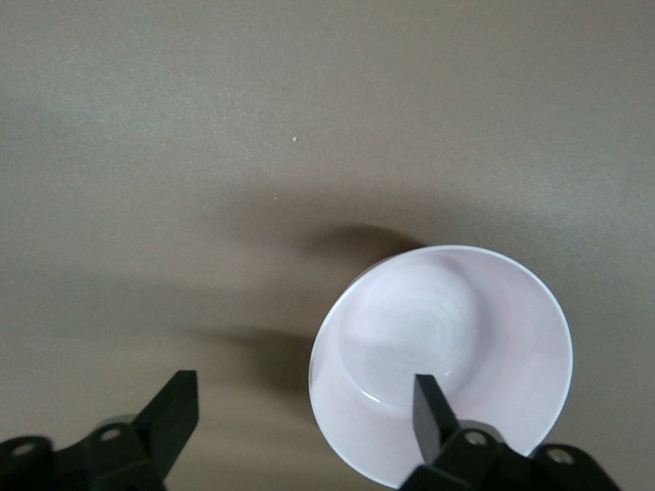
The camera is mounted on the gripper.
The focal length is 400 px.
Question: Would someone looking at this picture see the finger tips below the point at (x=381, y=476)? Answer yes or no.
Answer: No.

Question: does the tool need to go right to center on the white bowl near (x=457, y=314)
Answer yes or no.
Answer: yes

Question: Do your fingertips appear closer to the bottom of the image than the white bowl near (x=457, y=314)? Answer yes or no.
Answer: Yes.

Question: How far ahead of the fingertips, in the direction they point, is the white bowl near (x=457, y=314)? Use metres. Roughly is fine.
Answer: About 0.06 m along the axis.

